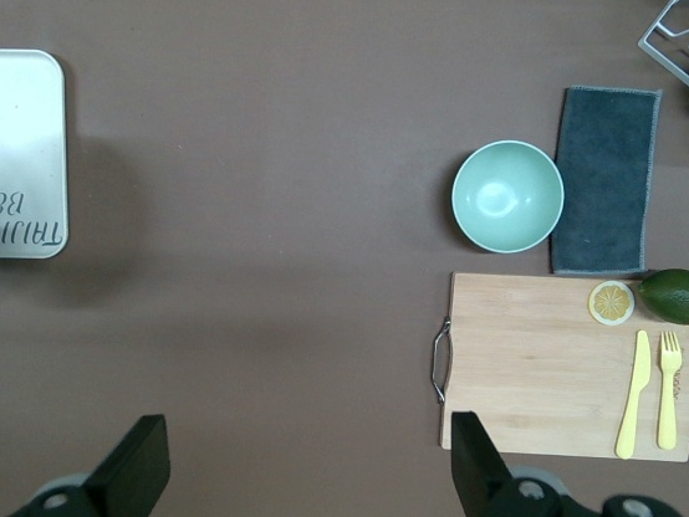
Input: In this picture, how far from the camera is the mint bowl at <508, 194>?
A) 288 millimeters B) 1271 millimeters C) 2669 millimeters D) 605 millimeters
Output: D)
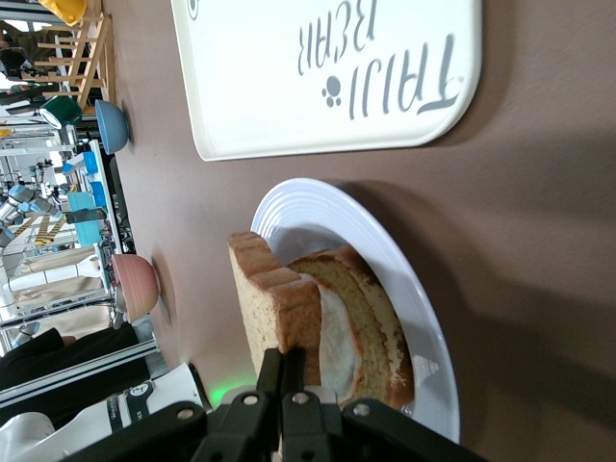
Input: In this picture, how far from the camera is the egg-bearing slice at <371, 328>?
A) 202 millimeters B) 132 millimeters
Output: A)
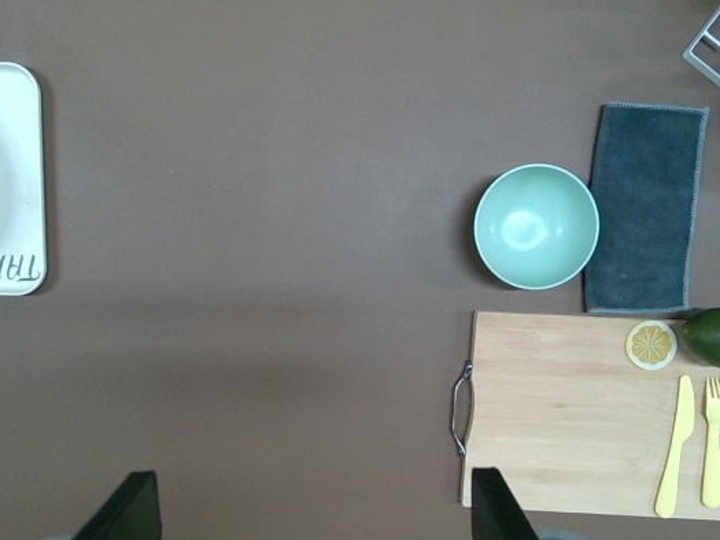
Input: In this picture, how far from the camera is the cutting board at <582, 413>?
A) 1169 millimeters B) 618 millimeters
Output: B)
